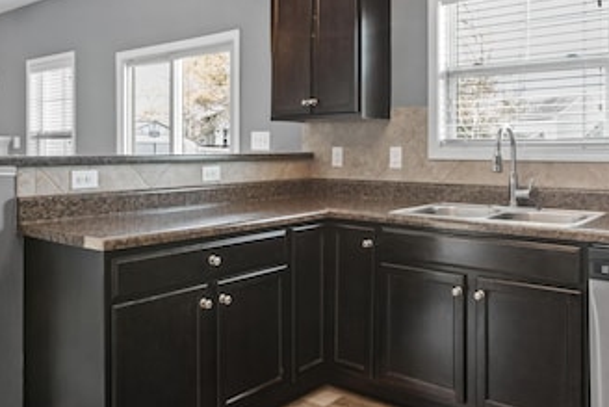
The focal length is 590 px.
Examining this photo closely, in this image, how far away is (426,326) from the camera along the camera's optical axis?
2.71 metres

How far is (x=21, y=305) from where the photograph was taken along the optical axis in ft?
8.06

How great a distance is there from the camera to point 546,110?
2.98m

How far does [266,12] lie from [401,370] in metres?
2.62

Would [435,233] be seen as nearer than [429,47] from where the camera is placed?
Yes

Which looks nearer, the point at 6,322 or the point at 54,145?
the point at 6,322

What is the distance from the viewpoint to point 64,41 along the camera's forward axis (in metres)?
5.94

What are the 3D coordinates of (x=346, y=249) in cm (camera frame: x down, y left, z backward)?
(22, -21, -295)

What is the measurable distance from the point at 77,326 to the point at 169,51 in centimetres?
314

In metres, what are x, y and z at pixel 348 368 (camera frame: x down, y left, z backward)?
(0.82, -0.22, -3.03)

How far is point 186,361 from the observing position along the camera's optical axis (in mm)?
2386

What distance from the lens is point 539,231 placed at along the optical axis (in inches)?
91.0

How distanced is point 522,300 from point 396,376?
29.6 inches

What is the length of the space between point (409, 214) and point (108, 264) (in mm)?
1381

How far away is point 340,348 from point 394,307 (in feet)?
1.36

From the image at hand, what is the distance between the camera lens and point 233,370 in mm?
2584

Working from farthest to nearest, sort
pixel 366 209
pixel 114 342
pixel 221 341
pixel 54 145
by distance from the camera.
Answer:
pixel 54 145 > pixel 366 209 > pixel 221 341 > pixel 114 342

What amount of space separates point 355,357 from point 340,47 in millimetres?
1671

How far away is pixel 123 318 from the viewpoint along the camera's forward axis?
2.15m

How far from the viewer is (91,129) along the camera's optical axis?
222 inches

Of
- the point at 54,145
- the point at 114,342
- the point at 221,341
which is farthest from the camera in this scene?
the point at 54,145

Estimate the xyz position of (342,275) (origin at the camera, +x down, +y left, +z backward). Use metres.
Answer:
(0.35, -0.19, -2.97)

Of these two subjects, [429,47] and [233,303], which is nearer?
[233,303]
